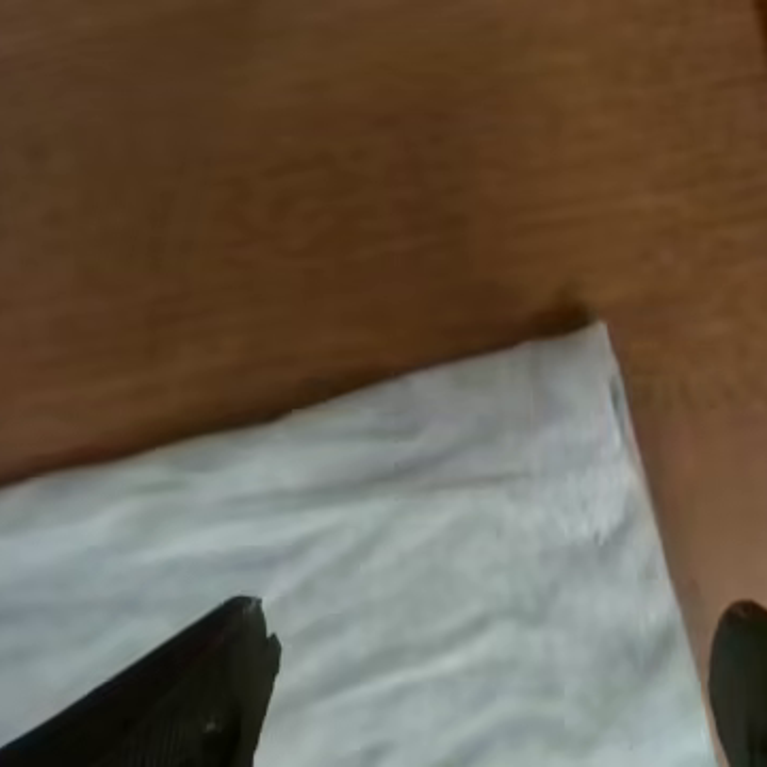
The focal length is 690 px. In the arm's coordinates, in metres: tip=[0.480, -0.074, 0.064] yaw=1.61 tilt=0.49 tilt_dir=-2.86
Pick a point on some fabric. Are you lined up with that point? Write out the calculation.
Fabric: at (427, 514)
Where the gripper would land: (527, 541)
Error right in the picture ≈ -0.025 m
Error up in the picture ≈ 0.005 m
Picture right, in the arm's axes = (cos(yaw), sin(yaw)) = (cos(1.61), sin(1.61)) = (-0.039, 0.999)
Picture up, in the arm's axes = (-sin(yaw), cos(yaw)) = (-0.999, -0.039)
Move = error right × picture right + error up × picture up = -0.025 × (-0.039, 0.999) + 0.005 × (-0.999, -0.039) = (-0.004, -0.025) m
Goal = tip + move = (0.480, -0.074) + (-0.004, -0.025) = (0.476, -0.099) m
Length of the move = √((-0.004)² + (-0.025)²) = 0.025 m
Lined up (within 0.02 m)? 0.025 ≥ 0.02, so no
